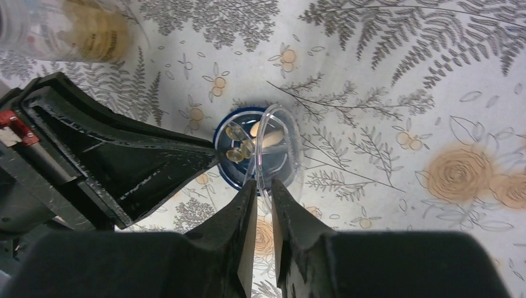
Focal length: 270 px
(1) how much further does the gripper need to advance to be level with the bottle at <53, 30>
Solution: 9 centimetres
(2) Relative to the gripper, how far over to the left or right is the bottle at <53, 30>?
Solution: left: 14 centimetres
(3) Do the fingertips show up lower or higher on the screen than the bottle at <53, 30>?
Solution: lower
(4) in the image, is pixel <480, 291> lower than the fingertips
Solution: yes
